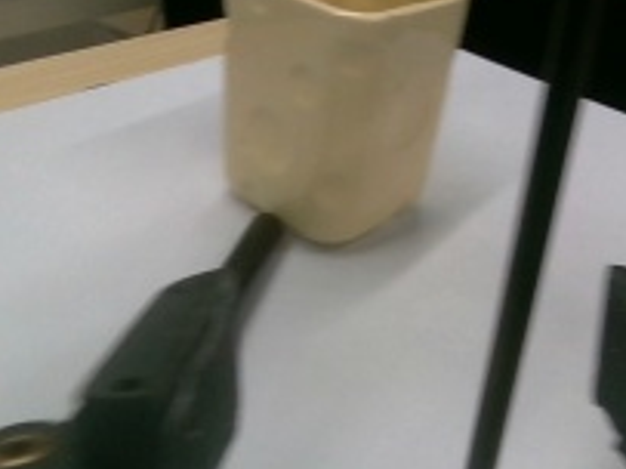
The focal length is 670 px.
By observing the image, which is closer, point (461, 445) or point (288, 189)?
point (461, 445)

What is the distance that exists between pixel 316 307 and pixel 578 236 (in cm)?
15.2

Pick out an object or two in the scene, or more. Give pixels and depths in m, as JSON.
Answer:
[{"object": "short dark stick", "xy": [248, 248], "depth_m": 0.281}, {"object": "cream square cup", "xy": [340, 78], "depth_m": 0.259}]

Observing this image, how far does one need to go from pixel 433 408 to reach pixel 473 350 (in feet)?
0.124

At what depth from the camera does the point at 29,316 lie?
0.845 feet

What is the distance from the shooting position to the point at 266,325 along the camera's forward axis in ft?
0.870

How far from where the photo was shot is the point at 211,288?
0.096 meters

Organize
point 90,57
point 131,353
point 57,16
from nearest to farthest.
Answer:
1. point 131,353
2. point 90,57
3. point 57,16

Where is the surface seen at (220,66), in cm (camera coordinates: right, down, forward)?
(-6.2, -11.4, 46.9)

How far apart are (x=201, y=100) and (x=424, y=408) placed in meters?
0.257

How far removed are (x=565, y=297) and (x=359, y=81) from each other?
0.446 ft

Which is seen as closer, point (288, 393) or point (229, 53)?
point (288, 393)

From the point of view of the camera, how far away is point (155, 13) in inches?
69.48

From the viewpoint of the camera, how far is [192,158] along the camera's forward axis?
363 millimetres

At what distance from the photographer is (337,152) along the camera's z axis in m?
0.277

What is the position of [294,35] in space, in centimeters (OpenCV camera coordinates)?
(-0.7, -7.5, 26.0)

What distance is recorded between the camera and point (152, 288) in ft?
0.908

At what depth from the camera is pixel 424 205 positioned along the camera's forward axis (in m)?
0.350
